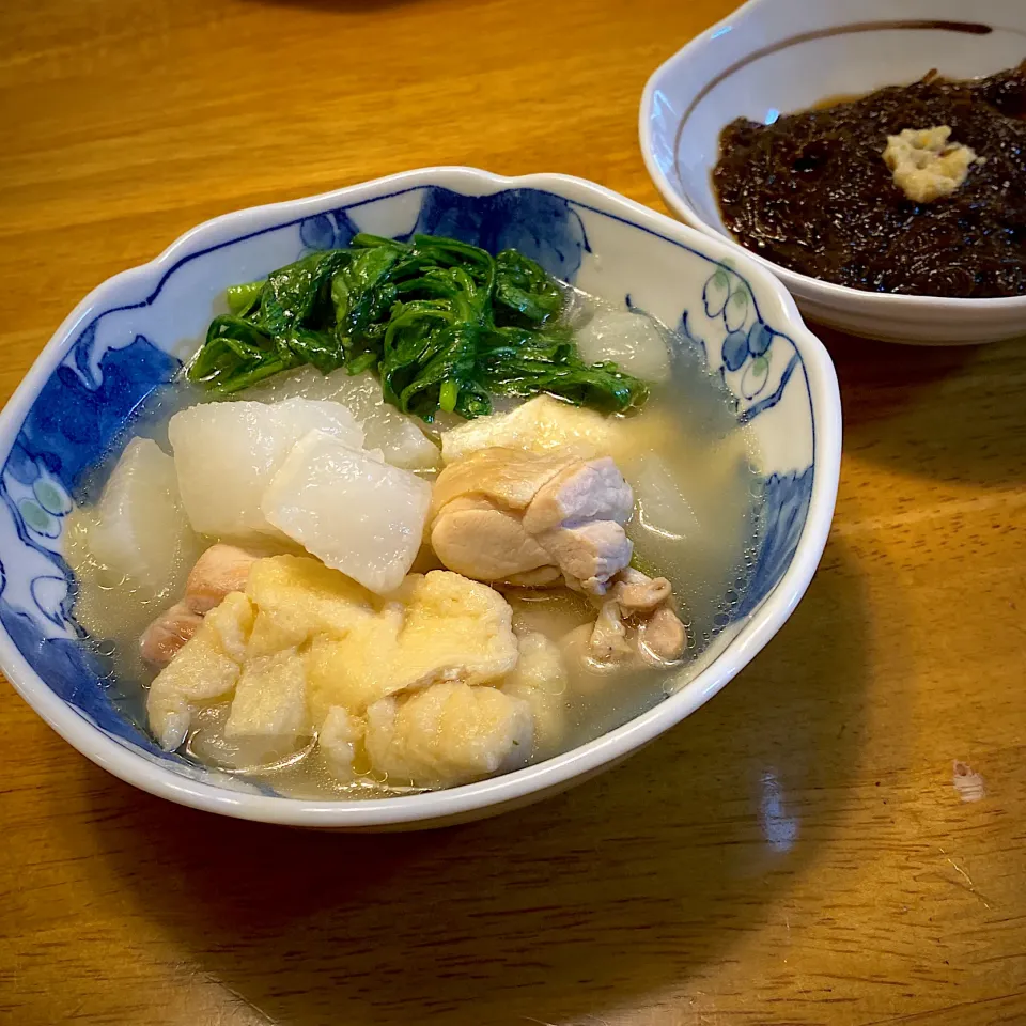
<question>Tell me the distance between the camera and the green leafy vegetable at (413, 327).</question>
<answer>10.3 inches</answer>
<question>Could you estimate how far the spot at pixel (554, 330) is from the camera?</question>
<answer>10.7 inches</answer>
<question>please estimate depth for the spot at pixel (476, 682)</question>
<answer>8.0 inches</answer>
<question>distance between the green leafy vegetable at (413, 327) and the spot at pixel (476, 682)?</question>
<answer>3.4 inches</answer>
